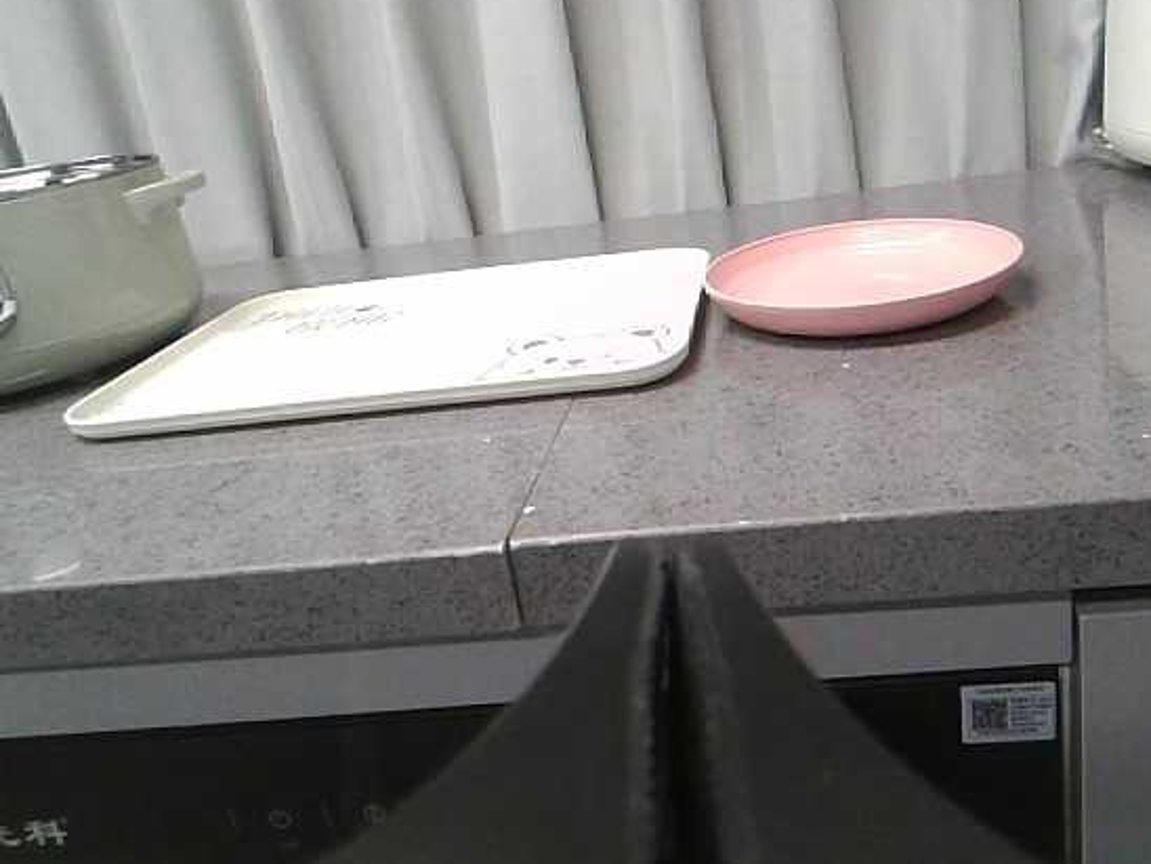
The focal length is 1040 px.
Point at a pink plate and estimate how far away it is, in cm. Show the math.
Location: (885, 274)
Edges: (706, 290), (1018, 264)
Apparent size = sqrt((1018 - 706)**2 + (290 - 264)**2) = 313 px
Real size ~ 18.9 cm
Depth = focal length * real size / apparent size = 1040 * 18.9 / 313 = 62.8 cm
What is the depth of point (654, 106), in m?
1.005
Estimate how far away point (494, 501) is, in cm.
46.7
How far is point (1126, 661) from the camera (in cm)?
43.5
